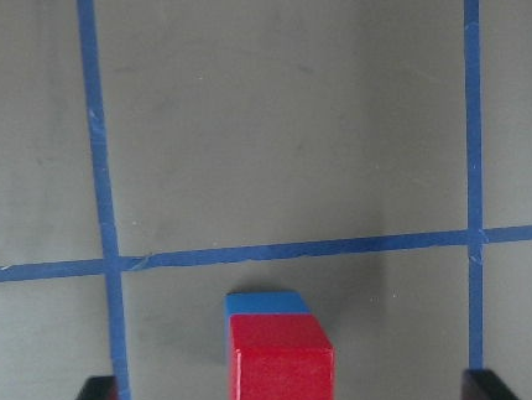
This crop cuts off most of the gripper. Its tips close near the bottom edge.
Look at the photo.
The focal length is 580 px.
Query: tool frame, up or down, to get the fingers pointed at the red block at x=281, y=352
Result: Shift down.
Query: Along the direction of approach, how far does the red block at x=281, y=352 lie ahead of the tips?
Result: 10.6 cm more.
